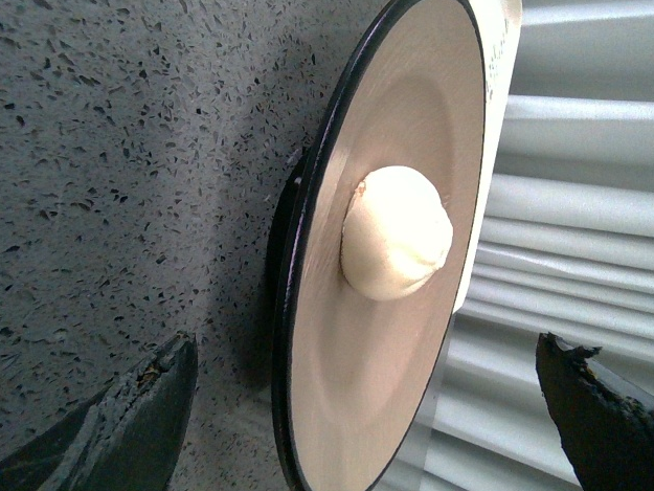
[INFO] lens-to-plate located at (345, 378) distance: 205 mm
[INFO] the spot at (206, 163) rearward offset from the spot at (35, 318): 38 mm
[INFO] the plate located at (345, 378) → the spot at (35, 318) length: 144 mm
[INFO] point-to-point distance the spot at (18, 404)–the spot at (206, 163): 80 mm
